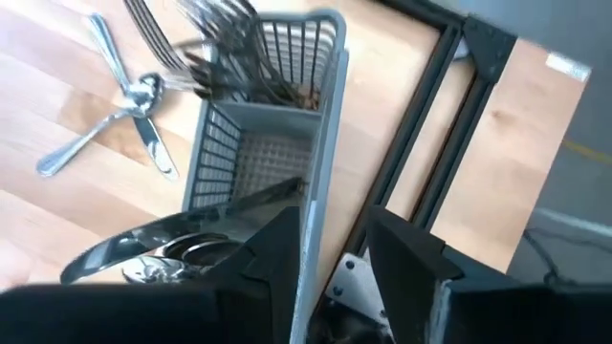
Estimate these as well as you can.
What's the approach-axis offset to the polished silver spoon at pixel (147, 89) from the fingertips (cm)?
24.3 cm
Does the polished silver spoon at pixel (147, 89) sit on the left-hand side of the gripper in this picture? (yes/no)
yes
